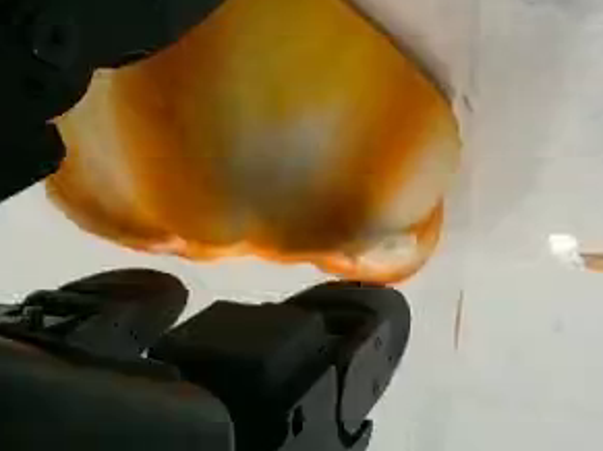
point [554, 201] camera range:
8.6 inches
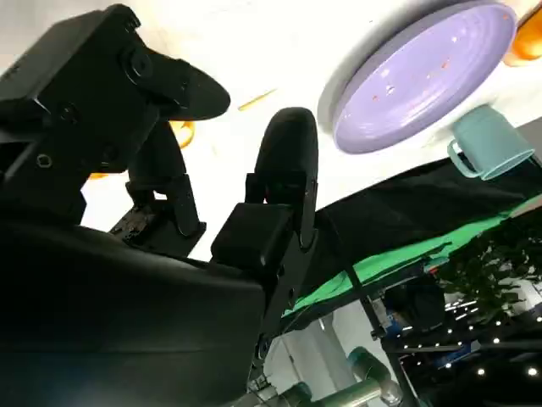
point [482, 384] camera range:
198.0 inches
